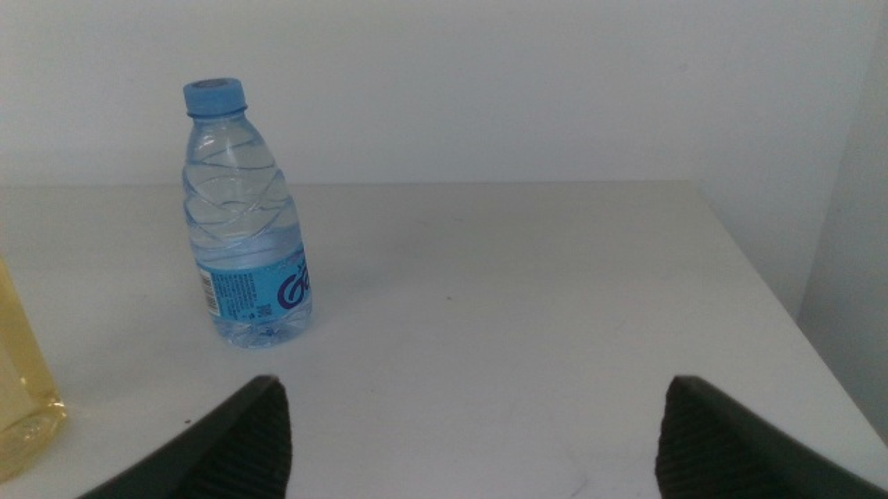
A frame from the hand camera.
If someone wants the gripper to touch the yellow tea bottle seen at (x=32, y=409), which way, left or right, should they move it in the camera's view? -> left
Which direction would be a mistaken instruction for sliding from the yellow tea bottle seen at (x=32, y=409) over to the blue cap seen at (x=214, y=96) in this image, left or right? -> left
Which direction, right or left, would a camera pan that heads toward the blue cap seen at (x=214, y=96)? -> left
